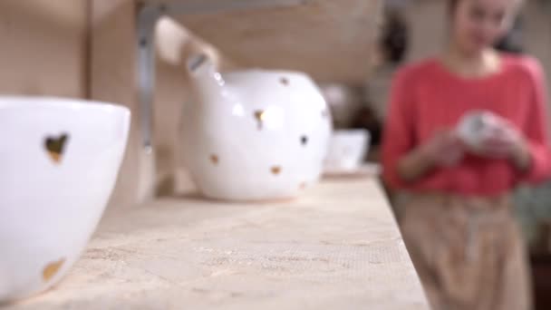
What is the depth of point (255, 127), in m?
0.60
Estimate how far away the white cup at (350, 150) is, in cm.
117.2
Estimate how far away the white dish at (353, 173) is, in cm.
101.1
